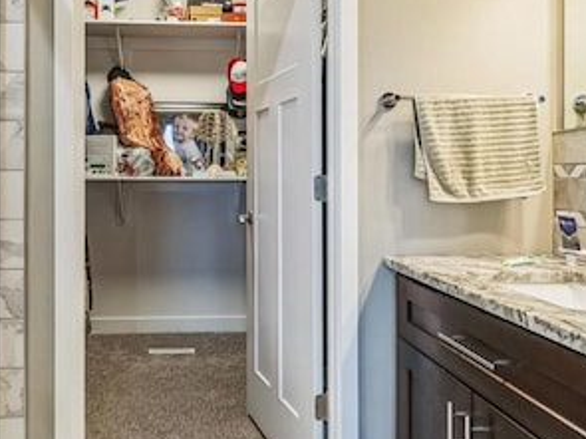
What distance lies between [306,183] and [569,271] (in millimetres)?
828

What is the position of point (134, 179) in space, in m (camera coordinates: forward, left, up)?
(3.73, 0.98, 0.25)

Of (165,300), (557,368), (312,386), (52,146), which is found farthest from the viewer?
(165,300)

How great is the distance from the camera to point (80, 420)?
197cm

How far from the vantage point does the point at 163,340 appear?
13.4 ft

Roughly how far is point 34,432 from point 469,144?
64.5 inches

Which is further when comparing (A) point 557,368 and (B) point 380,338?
(B) point 380,338

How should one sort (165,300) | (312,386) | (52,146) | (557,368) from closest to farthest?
(557,368), (52,146), (312,386), (165,300)

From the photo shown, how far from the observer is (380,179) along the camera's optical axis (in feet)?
6.89

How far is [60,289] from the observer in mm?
1902

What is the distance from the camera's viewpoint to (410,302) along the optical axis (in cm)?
199

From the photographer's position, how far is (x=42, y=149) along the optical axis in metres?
1.87

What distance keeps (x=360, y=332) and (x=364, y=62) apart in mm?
876

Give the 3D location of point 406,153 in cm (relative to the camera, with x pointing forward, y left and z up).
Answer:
(211, -36, 22)

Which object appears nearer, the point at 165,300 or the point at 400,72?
the point at 400,72

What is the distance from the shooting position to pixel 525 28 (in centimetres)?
216

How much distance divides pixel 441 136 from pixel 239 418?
1.66 m

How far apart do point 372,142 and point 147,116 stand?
2.16 metres

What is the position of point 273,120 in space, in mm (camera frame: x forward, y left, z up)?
(2558, 88, 412)

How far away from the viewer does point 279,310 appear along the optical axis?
253 centimetres

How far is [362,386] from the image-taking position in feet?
7.01

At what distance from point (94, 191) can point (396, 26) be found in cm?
261

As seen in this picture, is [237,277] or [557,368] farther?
[237,277]
